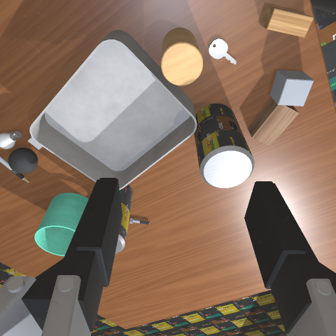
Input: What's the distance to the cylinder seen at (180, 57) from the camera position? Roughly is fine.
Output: 27 centimeters
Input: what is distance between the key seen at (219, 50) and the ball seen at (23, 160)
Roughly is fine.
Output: 34 centimeters
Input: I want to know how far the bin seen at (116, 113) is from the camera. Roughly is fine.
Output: 40 centimeters
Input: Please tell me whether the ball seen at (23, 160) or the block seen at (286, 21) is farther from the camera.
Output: the ball
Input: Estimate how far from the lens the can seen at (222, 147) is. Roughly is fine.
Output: 30 centimeters
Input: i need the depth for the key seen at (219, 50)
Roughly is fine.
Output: 34 centimeters
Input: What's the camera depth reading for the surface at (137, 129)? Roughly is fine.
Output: 41 centimeters
